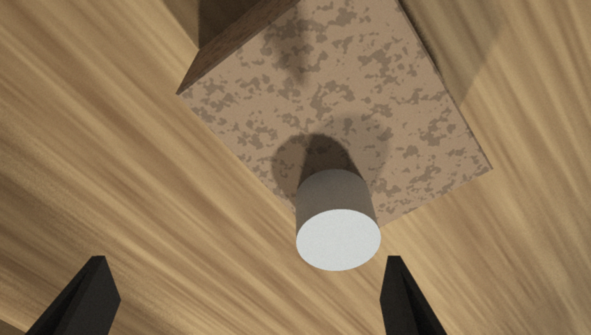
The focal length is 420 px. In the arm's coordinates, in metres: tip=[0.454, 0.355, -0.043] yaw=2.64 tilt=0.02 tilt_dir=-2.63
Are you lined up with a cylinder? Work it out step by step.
Cylinder: at (335, 220)
Where the gripper would land: (260, 160)
Error right in the image ≈ 0.023 m
Error up in the image ≈ -0.008 m
Image right, in the arm's axes = (cos(yaw), sin(yaw)) = (cos(2.64), sin(2.64)) = (-0.877, 0.481)
Image up, in the arm's axes = (-sin(yaw), cos(yaw)) = (-0.481, -0.877)
Move = error right * image right + error up * image up = 0.023 * (-0.877, 0.481) + (-0.008) * (-0.481, -0.877) = (-0.016, 0.018) m
Goal = tip + move = (0.454, 0.355) + (-0.016, 0.018) = (0.438, 0.373) m
Distance to move = sqrt((-0.016)^2 + 0.018^2) = 0.024 m
Lined up (within 0.02 m)? 0.024 >= 0.02, so no
